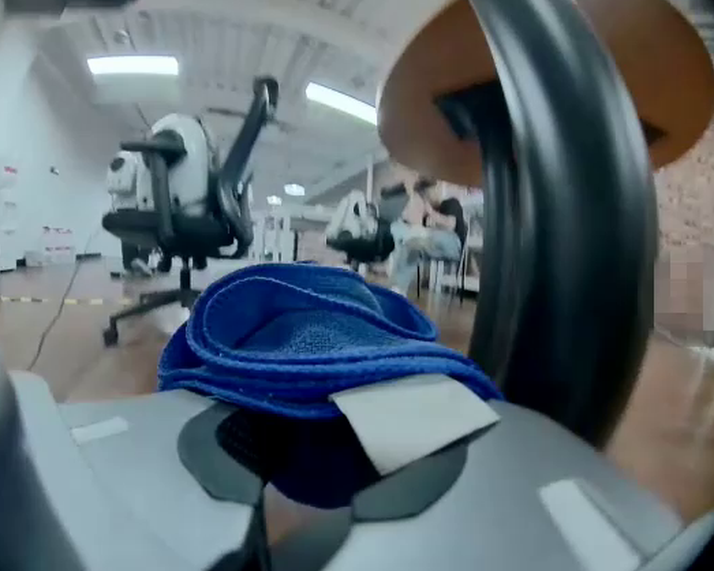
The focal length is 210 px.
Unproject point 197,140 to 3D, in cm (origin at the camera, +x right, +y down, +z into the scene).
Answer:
(-53.1, -49.0, 47.2)

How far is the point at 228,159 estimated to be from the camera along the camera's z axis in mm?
594

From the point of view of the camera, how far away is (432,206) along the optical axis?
5.082ft

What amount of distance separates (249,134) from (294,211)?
40.12 inches

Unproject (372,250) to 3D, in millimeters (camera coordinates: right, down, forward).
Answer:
(114, -258, 1521)

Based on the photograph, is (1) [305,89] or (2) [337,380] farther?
(1) [305,89]

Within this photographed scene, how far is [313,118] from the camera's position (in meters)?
2.852

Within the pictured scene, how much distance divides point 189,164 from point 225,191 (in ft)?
0.531

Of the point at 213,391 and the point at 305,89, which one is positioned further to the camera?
the point at 305,89

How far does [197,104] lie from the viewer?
1997mm

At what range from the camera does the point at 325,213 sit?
5.966 ft

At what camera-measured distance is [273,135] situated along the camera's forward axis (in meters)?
3.130

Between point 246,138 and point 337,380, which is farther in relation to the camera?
point 246,138

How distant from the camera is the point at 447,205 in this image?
1497mm

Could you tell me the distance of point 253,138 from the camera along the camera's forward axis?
62.6 centimetres

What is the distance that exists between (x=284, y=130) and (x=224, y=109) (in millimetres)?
1144

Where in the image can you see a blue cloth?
[303, 340]

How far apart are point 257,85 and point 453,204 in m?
1.492
